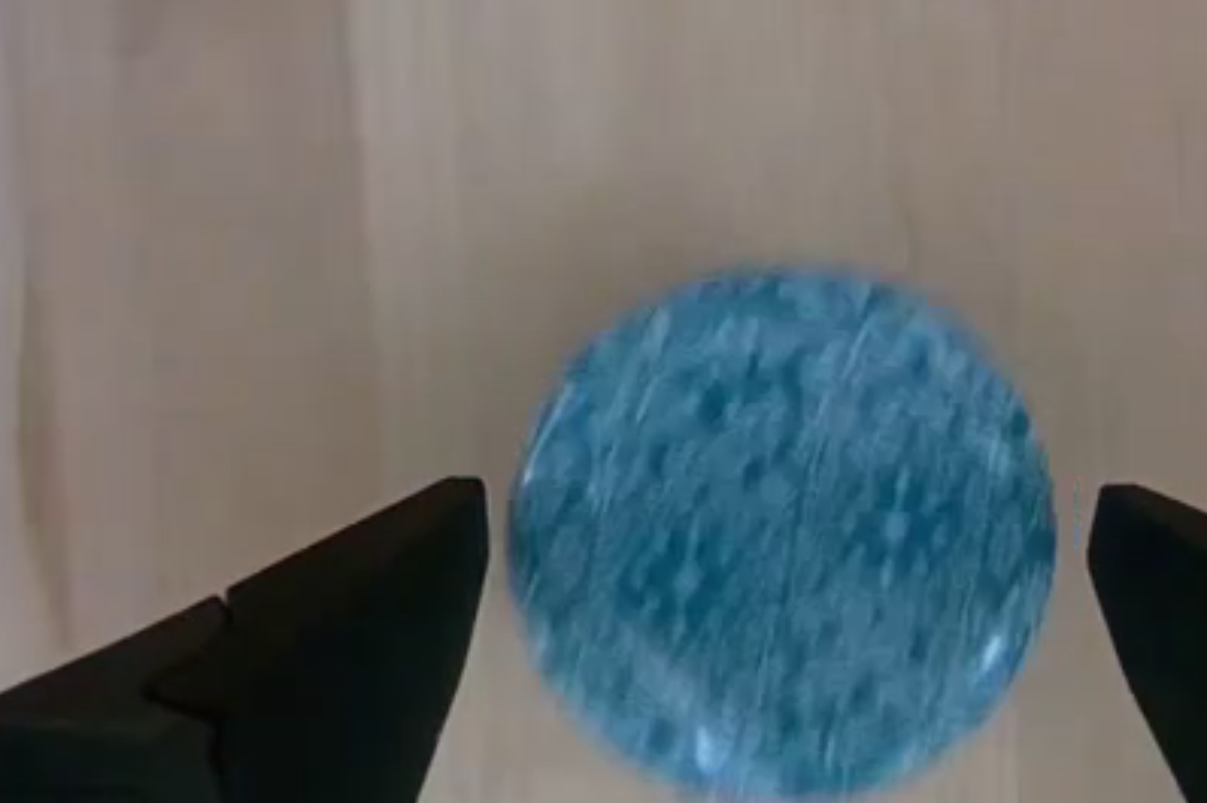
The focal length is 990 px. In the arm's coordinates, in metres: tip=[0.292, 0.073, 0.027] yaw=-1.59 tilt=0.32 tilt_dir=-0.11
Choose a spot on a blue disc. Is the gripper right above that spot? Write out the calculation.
Blue disc: pixel (783, 519)
Where the gripper would land: (785, 523)
Error right in the picture ≈ 0.000 m
Error up in the picture ≈ 0.001 m
Picture right, in the arm's axes = (cos(yaw), sin(yaw)) = (cos(-1.59), sin(-1.59)) = (-0.019, -1.000)
Picture up, in the arm's axes = (-sin(yaw), cos(yaw)) = (1.000, -0.019)
Move = error right × picture right + error up × picture up = 0.000 × (-0.019, -1.000) + 0.001 × (1.000, -0.019) = (0.001, 0.000) m
Target = tip + move = (0.292, 0.073) + (0.001, 0.000) = (0.293, 0.073) m
Distance to move = √(0.001² + 0.000²) = 0.001 m
Lined up (within 0.02 m)? 0.001 < 0.02, so yes
